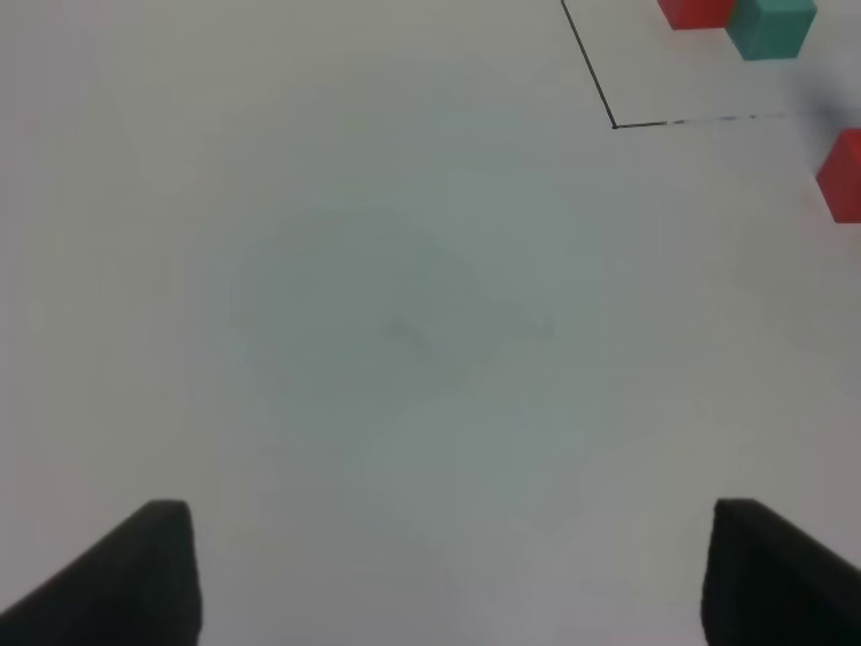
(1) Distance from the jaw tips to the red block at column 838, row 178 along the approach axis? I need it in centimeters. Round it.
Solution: Roughly 37 centimeters.
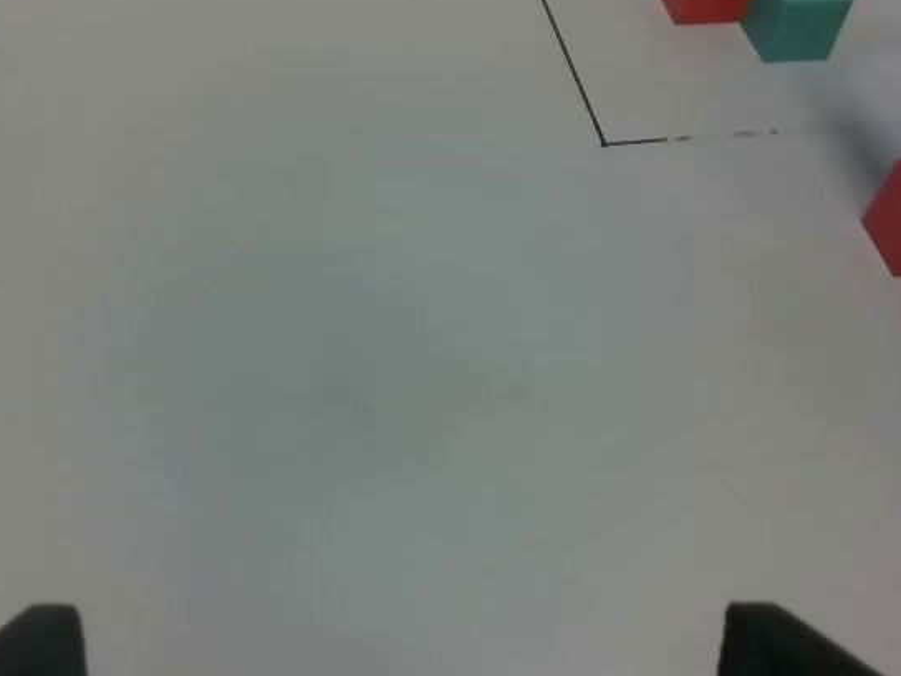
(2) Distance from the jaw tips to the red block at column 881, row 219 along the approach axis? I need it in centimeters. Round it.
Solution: Roughly 36 centimeters.
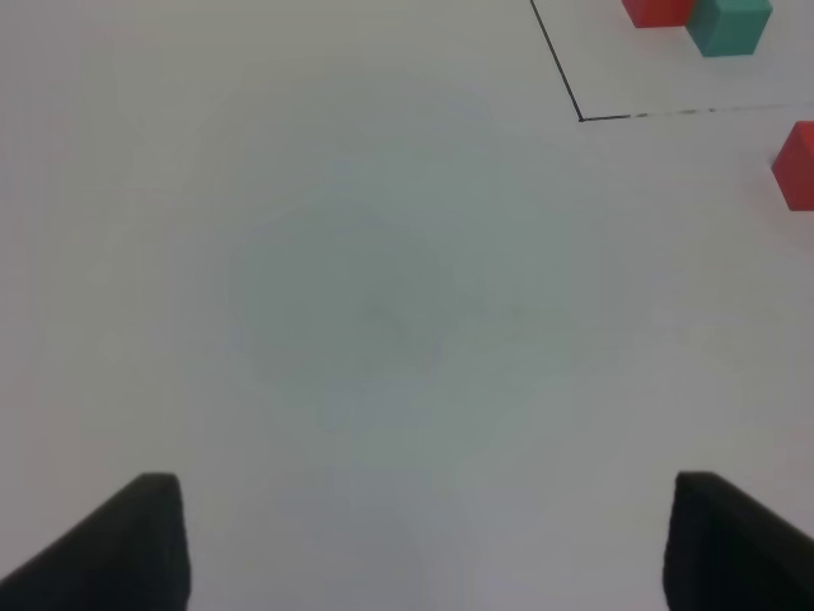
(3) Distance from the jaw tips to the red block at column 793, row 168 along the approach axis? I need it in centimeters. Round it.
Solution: Roughly 37 centimeters.
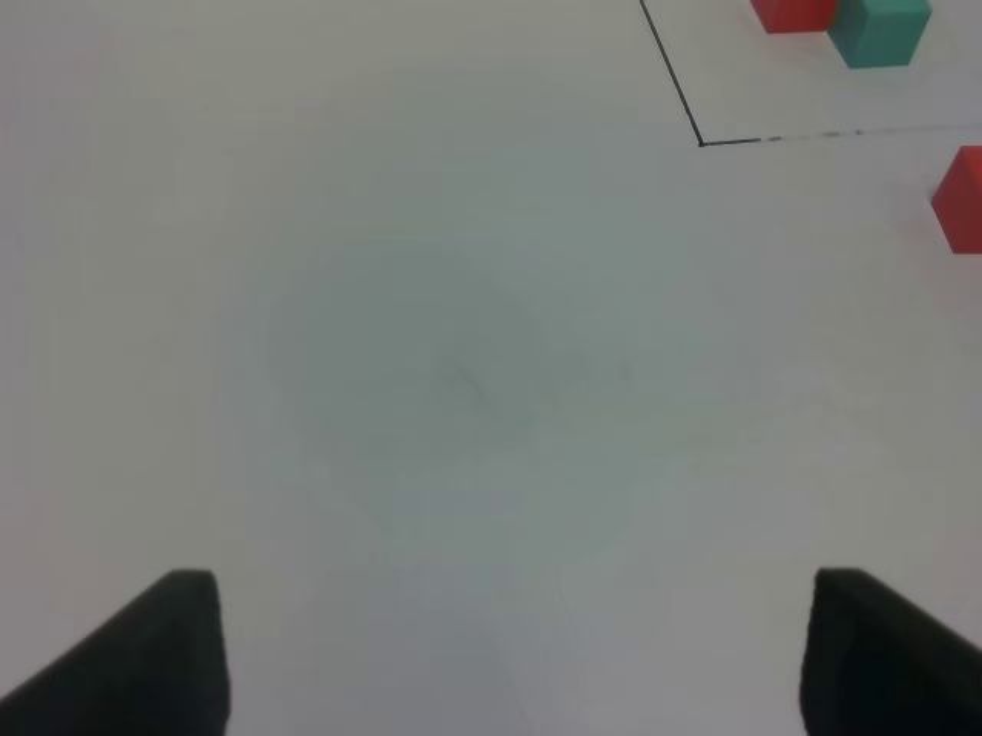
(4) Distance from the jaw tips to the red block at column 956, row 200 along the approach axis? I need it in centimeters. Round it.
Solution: Roughly 37 centimeters.
